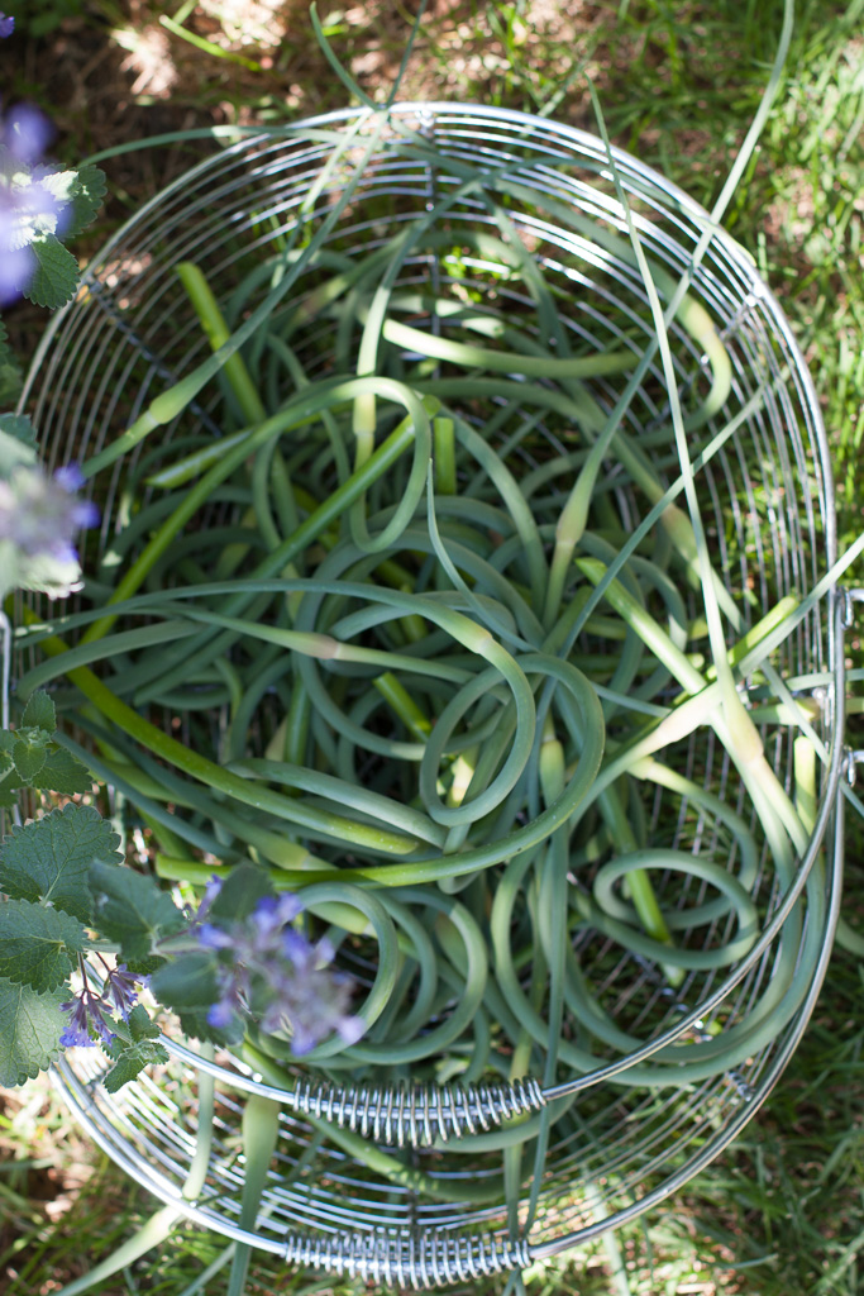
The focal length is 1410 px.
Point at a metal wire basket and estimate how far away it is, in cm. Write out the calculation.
Position in the image: (759, 557)
Endpoints: (461, 113), (515, 1264)
Apparent span = √((515 − 461)² + (1264 − 113)²) = 1152 px
Actual span ≈ 46.1 cm
Distance from the camera = focal length × actual span / apparent span = 1410 × 46.1 / 1152 = 56.4 cm
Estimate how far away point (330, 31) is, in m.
0.650
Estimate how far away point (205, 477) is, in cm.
53.0
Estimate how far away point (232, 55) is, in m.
0.649
